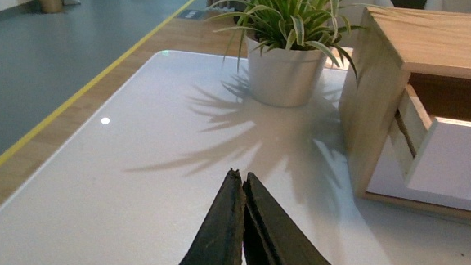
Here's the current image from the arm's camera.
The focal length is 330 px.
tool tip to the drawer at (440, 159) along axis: 15 cm.
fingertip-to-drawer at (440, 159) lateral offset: 20 cm to the right.
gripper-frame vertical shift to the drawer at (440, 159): 11 cm down.
